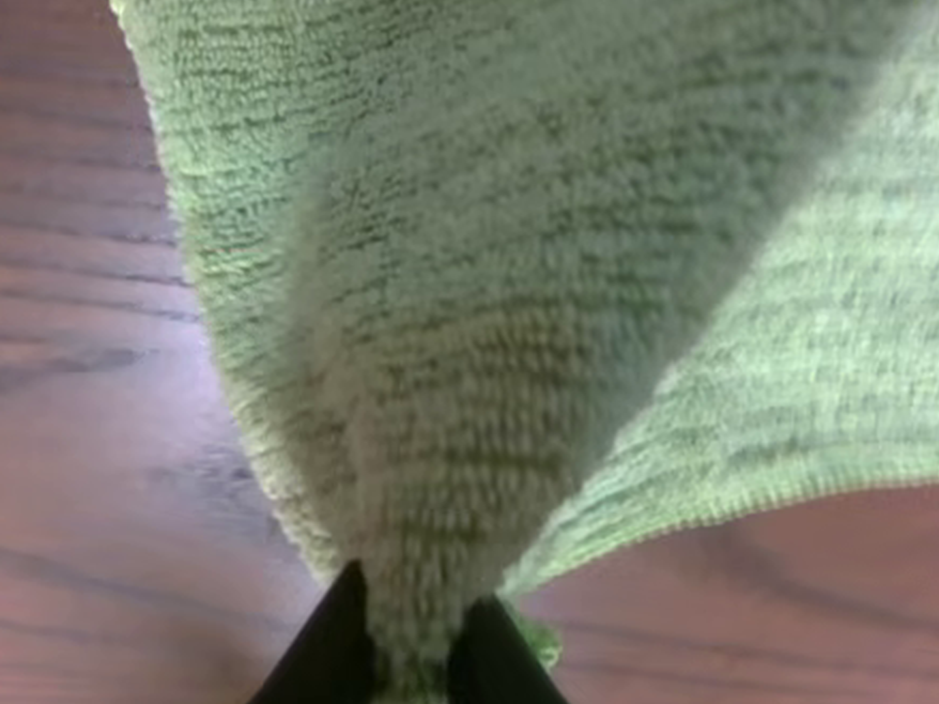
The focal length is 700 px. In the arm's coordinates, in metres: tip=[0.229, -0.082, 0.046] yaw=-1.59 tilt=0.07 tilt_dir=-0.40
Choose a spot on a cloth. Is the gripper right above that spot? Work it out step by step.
Cloth: pixel (636, 215)
Where the gripper would land: (397, 593)
Error right in the picture ≈ 0.046 m
Error up in the picture ≈ 0.042 m
Picture right, in the arm's axes = (cos(yaw), sin(yaw)) = (cos(-1.59), sin(-1.59)) = (-0.019, -1.000)
Picture up, in the arm's axes = (-sin(yaw), cos(yaw)) = (1.000, -0.019)
Move = error right · picture right + error up · picture up = 0.046 · (-0.019, -1.000) + 0.042 · (1.000, -0.019) = (0.041, -0.047) m
New position = tip + move = (0.229, -0.082) + (0.041, -0.047) = (0.270, -0.129) m
Distance to move = √(0.041² + (-0.047)²) = 0.062 m
Lined up (within 0.02 m)? 0.062 ≥ 0.02, so no
